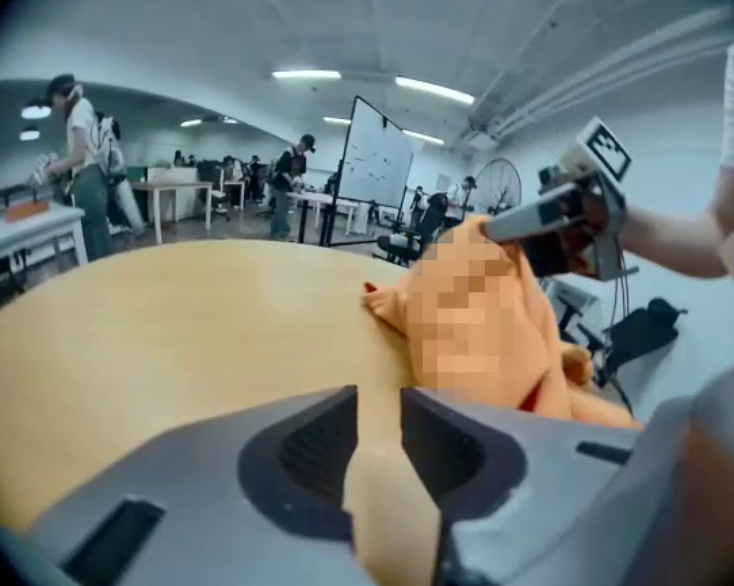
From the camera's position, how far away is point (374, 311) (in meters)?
0.297

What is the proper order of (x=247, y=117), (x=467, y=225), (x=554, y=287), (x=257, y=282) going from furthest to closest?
(x=247, y=117) > (x=554, y=287) > (x=257, y=282) > (x=467, y=225)

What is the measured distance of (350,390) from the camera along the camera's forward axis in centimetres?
10.7

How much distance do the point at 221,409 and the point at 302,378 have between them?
0.072 meters

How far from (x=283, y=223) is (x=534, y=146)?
4.120 m

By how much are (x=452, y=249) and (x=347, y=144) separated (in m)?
1.712

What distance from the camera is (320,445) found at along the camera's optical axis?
8.2 cm

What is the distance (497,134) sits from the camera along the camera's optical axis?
2827 mm

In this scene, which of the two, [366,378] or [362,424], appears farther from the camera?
[366,378]

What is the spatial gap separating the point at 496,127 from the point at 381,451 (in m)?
4.734

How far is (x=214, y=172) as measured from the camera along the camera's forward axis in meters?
2.994

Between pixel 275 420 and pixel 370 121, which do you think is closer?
pixel 275 420

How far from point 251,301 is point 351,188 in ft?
5.603

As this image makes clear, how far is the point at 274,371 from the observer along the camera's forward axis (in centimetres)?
17.3

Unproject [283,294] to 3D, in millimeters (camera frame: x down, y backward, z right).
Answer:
(2, -294, -124)

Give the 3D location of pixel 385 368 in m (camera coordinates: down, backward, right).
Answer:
(0.079, -0.205, 0.018)

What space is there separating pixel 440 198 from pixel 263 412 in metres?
2.393

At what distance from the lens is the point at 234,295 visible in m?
0.263

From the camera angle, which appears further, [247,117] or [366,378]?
[247,117]

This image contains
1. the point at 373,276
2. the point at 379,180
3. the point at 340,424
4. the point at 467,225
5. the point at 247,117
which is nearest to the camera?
the point at 340,424

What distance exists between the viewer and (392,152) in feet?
6.064

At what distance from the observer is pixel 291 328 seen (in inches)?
9.17

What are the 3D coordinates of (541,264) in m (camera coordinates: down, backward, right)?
(-0.030, -0.178, 0.190)
